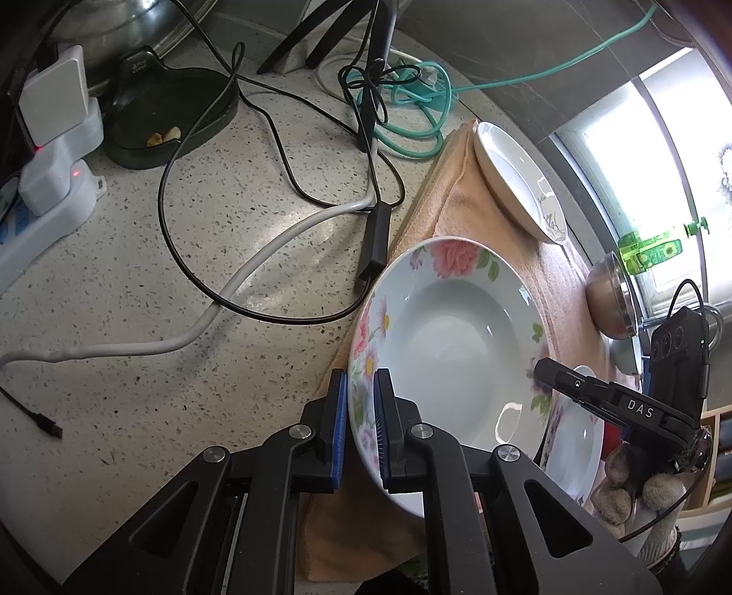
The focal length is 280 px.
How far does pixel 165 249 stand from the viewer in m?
0.15

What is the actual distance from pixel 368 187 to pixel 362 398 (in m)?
0.18

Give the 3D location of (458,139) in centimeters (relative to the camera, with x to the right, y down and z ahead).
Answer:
(10.8, -18.4, 26.2)

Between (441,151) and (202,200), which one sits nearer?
(202,200)

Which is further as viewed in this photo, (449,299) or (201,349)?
(449,299)

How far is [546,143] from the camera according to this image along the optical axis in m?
0.39

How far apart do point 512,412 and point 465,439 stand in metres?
0.05

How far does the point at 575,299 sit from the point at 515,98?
0.37 metres

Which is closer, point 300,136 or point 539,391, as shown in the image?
point 539,391

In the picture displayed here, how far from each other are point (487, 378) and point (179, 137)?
0.30 m

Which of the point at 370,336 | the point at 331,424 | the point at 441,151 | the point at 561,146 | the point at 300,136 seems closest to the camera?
the point at 331,424

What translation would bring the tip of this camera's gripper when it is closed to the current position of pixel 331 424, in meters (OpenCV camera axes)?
(-0.009, 0.003, -0.048)

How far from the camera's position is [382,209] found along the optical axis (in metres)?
0.20

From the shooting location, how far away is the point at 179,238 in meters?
0.15

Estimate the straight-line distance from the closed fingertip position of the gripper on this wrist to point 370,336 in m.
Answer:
0.02

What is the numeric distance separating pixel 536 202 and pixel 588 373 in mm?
239

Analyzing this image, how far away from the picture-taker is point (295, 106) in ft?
0.74

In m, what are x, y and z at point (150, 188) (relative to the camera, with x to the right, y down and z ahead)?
(-0.153, -0.085, 0.150)

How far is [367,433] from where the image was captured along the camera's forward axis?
0.12 metres

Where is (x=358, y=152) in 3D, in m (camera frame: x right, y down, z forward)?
(-0.002, -0.146, 0.242)

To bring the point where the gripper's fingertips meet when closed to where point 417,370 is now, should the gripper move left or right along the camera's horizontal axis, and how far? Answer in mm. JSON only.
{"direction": "right", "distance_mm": 35}

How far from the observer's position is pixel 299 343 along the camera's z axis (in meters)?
0.18

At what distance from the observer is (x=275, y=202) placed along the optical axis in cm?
19.2

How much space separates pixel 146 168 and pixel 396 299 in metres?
0.21

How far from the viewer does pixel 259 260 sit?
0.474ft

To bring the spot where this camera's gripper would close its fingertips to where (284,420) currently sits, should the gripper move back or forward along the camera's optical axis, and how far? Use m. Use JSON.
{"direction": "forward", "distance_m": 0.027}

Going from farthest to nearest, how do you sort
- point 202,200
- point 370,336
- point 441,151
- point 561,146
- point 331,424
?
point 561,146 > point 441,151 > point 202,200 > point 370,336 > point 331,424
